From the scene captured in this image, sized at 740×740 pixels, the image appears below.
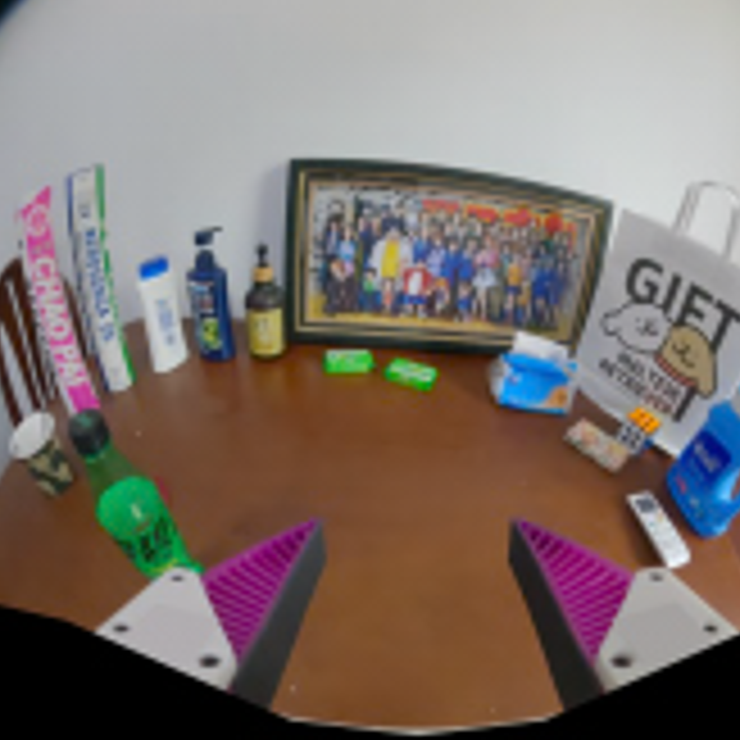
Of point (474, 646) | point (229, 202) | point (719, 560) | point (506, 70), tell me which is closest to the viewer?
point (474, 646)

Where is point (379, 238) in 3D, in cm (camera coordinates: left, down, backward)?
(-1.2, -24.0, -69.9)

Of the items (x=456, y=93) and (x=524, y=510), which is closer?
(x=524, y=510)

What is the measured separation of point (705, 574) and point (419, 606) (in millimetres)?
410

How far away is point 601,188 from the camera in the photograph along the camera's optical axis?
662 mm

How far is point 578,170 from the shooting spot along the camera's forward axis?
2.125ft

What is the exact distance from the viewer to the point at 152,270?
58.6cm

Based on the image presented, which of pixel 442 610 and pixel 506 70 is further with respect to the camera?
pixel 506 70

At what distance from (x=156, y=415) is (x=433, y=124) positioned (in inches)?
27.54

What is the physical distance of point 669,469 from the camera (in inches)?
19.03

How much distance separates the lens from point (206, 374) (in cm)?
68.4

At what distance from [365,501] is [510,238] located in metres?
0.534

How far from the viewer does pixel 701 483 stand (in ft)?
1.324

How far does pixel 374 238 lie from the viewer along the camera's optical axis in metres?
0.699

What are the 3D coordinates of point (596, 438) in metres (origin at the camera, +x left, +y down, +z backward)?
(-0.360, 0.109, -0.555)

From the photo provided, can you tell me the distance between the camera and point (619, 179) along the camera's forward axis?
0.643 m

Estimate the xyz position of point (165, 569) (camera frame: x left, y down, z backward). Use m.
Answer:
(0.181, 0.167, -0.274)

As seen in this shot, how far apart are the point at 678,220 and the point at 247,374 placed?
2.531 ft

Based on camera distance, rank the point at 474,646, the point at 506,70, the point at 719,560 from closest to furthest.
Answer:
the point at 474,646 < the point at 719,560 < the point at 506,70

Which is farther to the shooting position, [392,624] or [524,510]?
[524,510]

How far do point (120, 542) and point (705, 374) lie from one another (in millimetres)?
762

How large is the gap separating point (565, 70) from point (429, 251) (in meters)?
0.481

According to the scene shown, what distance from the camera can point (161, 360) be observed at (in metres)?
0.670
